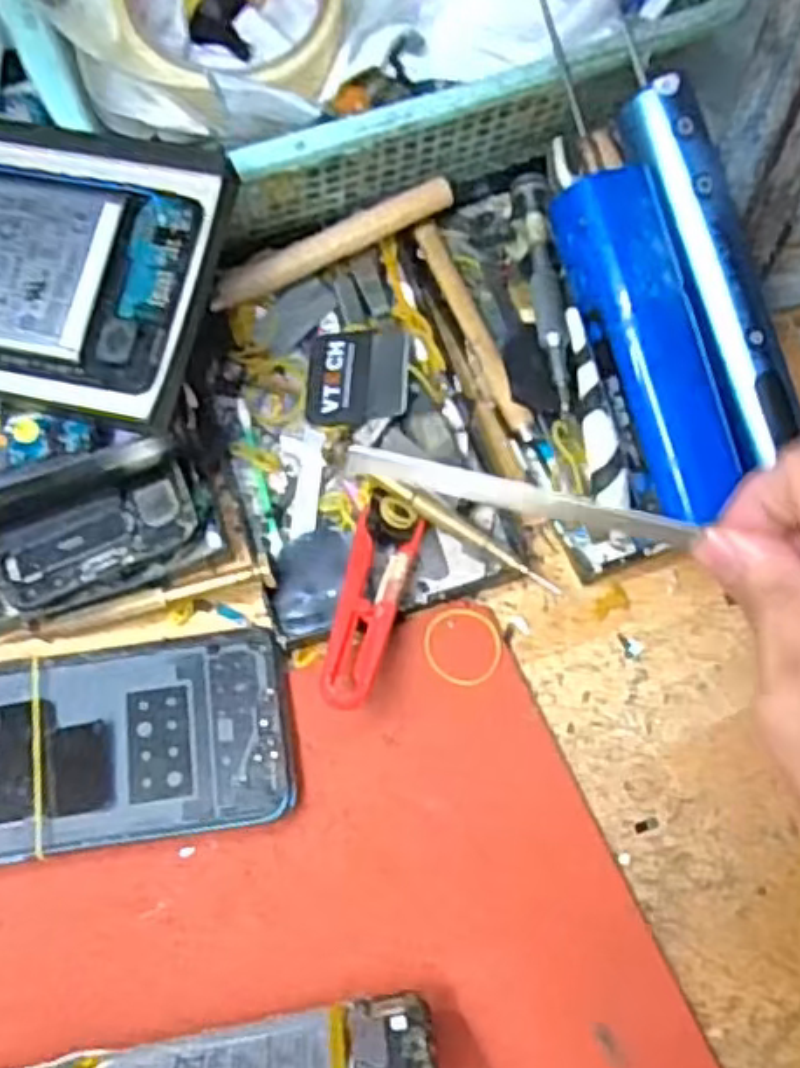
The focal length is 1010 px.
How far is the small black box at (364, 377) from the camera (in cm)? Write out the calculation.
Endpoints: (306, 377), (408, 377)
True size ≈ 4.1 cm
Apparent size = 408 - 306 = 102 px
Depth = focal length * true size / apparent size = 1010 * 4.1 / 102 = 40.6 cm
